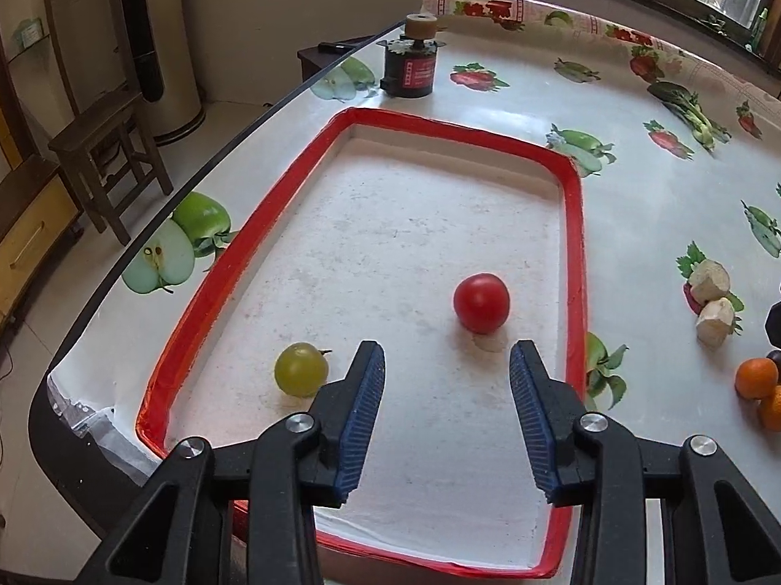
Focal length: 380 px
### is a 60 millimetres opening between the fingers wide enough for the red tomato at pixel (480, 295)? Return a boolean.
True

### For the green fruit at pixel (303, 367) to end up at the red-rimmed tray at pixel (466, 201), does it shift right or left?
Right

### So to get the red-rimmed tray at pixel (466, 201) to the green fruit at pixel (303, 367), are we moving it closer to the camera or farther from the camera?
Closer

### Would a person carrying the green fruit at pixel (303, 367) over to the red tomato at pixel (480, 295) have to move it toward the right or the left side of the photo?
Right

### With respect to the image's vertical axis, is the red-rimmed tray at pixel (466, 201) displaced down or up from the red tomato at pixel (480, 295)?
Up

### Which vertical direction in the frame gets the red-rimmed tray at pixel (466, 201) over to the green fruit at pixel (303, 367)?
Down

